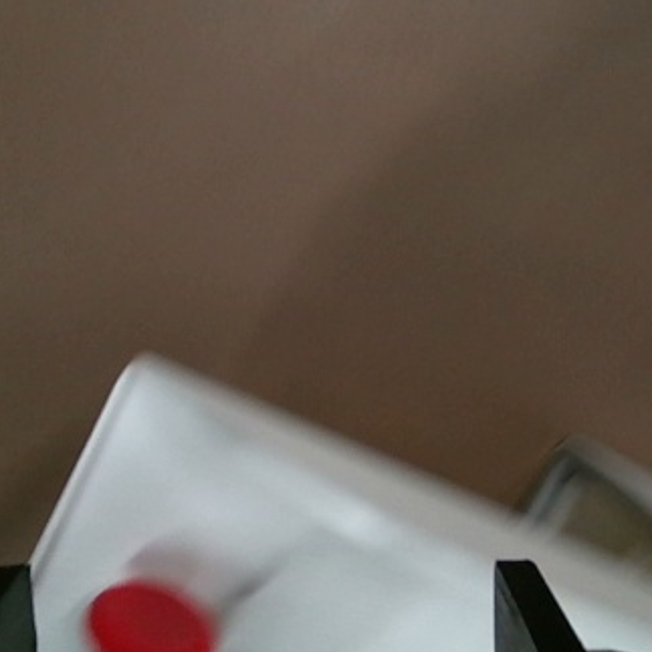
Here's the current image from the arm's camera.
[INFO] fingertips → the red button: 8.4 cm
